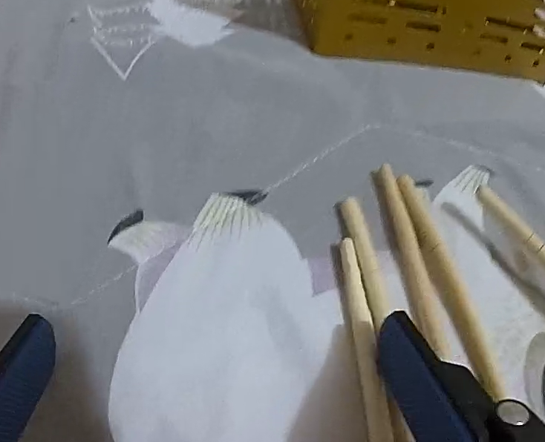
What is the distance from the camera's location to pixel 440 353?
12.6cm

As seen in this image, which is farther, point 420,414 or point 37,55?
point 37,55

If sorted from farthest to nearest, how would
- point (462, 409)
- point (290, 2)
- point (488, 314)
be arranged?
point (290, 2)
point (488, 314)
point (462, 409)

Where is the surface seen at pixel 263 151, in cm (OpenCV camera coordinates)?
(-0.3, -2.6, 16.8)

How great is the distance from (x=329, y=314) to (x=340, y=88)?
0.11m

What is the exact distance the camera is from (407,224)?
14.9cm

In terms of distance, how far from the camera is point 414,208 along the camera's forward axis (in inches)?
6.12

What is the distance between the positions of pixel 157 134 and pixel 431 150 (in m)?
0.11

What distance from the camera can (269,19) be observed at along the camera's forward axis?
22.6 centimetres

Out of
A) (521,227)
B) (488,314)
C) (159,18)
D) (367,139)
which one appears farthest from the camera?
(159,18)

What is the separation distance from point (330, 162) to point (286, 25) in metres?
0.10

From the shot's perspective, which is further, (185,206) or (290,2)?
(290,2)

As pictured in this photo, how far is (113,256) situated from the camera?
134mm

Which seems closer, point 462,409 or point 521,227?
point 462,409

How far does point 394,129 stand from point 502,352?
9.9 centimetres

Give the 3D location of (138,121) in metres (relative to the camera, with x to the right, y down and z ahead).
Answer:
(-0.051, -0.038, 0.168)

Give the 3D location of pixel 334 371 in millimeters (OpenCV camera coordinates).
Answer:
(18, 42, 122)

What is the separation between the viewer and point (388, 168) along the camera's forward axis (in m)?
0.17

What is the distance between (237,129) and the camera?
6.81 inches

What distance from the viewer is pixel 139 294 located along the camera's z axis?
12.8 cm

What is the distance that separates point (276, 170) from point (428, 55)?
0.381ft

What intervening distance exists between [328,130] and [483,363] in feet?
0.34

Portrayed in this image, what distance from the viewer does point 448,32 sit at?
0.676ft
